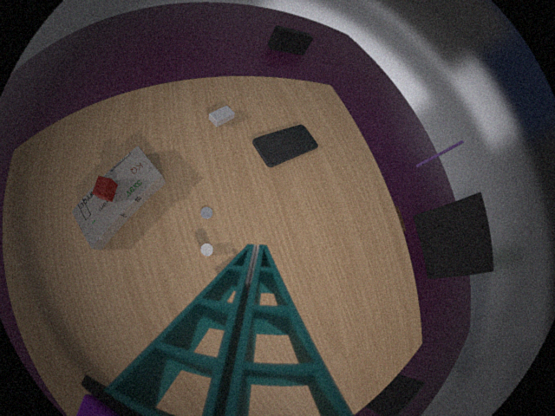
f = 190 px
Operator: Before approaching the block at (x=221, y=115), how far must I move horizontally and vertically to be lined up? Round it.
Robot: left by 11 cm, then up by 11 cm
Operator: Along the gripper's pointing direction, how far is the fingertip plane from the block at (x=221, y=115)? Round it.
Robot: 27 cm
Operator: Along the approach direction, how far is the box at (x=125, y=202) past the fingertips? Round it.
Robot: 10 cm
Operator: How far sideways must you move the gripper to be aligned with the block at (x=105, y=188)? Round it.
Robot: left by 23 cm
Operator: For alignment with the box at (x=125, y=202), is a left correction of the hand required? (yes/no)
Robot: yes
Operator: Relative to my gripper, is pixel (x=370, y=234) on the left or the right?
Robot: right
